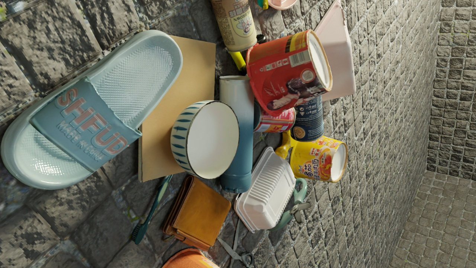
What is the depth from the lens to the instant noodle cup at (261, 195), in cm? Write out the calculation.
Edge pixels: (285, 159), (246, 227)
Real span across the view ≈ 17.6 cm
Span in pixels = √((285 - 246)² + (227 - 159)²) = 78 px
Focal length ≈ 340 px
Distance from the camera = focal length × real span / span in pixels = 340 × 17.6 / 78 = 76.7 cm
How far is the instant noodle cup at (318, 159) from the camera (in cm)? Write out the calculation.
Edge pixels: (289, 158), (347, 158)
Real span across the view ≈ 15.3 cm
Span in pixels = 347 - 289 = 58 px
Distance from the camera = focal length × real span / span in pixels = 340 × 15.3 / 58 = 89.7 cm
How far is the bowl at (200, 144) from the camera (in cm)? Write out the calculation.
Edge pixels: (204, 100), (204, 179)
Real span across the view ≈ 11.9 cm
Span in pixels = 179 - 100 = 79 px
Distance from the camera = focal length × real span / span in pixels = 340 × 11.9 / 79 = 51.2 cm
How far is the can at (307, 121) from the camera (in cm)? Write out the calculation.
Edge pixels: (311, 99), (310, 141)
Real span across the view ≈ 9.2 cm
Span in pixels = √((311 - 310)² + (141 - 99)²) = 42 px
Distance from the camera = focal length × real span / span in pixels = 340 × 9.2 / 42 = 74.5 cm
